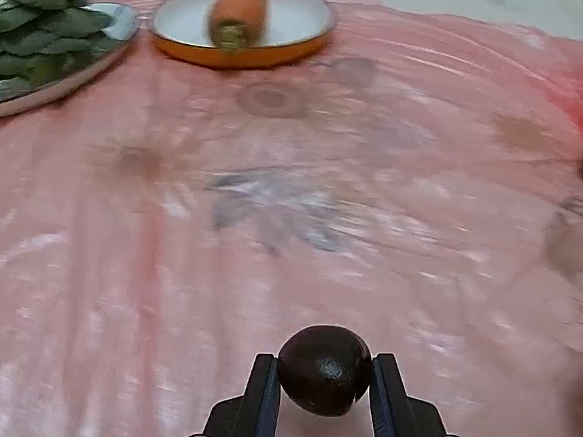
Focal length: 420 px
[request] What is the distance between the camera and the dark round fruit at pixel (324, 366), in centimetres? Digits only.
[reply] 10.8
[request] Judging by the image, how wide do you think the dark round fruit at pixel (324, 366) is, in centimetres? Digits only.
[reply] 2.6
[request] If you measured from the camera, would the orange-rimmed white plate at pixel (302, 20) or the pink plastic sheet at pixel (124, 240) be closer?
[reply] pink plastic sheet
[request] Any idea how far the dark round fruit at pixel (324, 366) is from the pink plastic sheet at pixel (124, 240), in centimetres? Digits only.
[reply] 13.3
